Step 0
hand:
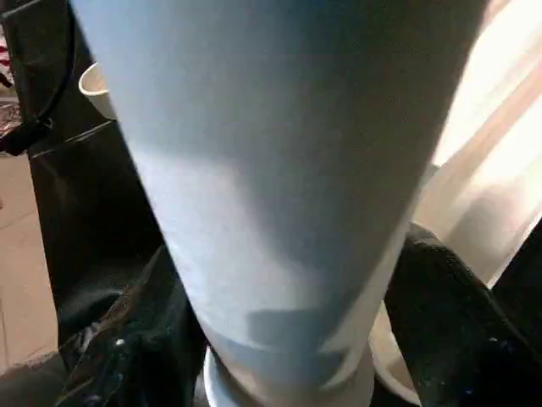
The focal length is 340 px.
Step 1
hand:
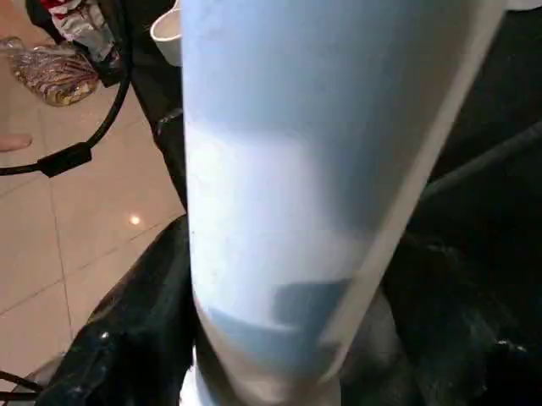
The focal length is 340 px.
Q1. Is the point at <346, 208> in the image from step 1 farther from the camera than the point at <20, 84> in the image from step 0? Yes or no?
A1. no

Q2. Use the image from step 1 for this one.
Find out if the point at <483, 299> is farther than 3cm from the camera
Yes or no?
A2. yes

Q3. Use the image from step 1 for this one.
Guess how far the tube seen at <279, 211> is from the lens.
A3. about 5.1cm

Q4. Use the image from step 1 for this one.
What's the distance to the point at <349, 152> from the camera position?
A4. about 4.6cm

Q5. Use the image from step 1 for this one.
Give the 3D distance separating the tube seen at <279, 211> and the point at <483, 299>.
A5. about 4.5cm

